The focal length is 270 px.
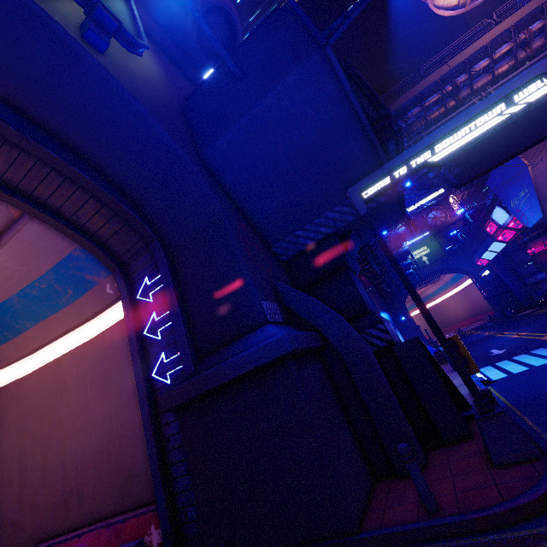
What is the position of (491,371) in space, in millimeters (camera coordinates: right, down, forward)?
(10985, 4923, 13758)

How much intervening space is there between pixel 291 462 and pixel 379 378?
10.2ft

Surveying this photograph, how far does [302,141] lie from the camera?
350 inches

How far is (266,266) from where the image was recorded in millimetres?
9414

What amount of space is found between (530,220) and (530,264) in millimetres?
25431

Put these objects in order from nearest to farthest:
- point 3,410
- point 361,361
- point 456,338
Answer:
point 456,338
point 361,361
point 3,410

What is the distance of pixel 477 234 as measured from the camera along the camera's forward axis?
39719 millimetres

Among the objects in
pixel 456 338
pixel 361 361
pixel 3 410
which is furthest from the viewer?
pixel 3 410

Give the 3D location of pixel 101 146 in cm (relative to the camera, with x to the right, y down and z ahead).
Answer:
(-519, -383, 825)

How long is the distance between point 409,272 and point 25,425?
51.1 m

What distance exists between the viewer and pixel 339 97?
8.24 metres

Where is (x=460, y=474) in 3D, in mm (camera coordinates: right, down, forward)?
(3854, 4154, 5645)

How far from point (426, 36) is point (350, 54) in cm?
1659

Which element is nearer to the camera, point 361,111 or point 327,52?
point 327,52

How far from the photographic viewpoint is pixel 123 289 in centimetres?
1005

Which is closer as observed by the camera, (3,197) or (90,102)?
(90,102)

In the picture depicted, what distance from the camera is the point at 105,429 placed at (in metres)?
10.1

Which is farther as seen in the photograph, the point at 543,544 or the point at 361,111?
the point at 361,111

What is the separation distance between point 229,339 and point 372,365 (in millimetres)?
4001

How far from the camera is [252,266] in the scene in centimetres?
844

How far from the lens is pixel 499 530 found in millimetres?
4160

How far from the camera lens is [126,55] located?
8516 mm

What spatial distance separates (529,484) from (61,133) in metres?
13.3
